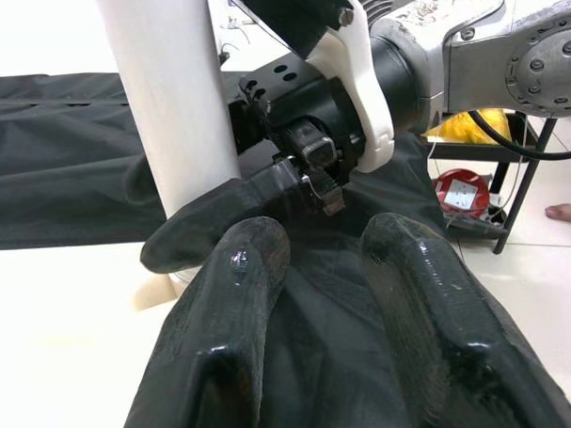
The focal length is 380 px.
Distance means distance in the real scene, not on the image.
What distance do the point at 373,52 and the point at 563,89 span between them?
0.276 ft

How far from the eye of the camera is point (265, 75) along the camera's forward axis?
0.554ft

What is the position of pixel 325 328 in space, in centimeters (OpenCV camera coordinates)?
(1.9, 5.5, 18.3)

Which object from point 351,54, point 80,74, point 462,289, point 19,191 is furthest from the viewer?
point 80,74

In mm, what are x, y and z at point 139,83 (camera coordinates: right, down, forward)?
(-50, -45, 131)

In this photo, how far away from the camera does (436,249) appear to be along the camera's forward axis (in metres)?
0.069

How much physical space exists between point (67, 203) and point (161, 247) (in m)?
0.154

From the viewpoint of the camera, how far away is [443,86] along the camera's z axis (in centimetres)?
17.8

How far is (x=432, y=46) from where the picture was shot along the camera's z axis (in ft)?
0.544

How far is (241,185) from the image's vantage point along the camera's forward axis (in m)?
0.144

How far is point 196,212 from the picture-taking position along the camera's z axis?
143 mm

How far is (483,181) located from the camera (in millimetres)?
1038

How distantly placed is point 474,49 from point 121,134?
11.82 inches

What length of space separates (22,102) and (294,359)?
0.455 metres

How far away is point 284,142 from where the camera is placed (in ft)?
0.509

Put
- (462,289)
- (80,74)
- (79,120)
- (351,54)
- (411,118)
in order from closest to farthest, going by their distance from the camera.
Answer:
(462,289), (351,54), (411,118), (79,120), (80,74)

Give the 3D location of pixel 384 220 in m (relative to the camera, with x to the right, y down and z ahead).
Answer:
(0.023, 0.002, 0.090)

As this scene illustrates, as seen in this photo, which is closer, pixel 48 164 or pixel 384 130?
pixel 384 130

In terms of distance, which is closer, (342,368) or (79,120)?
(342,368)

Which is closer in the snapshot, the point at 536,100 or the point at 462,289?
the point at 462,289

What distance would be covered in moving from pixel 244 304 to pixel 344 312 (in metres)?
0.135

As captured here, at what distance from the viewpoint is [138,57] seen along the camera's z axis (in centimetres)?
12.6

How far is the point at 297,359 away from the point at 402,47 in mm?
148
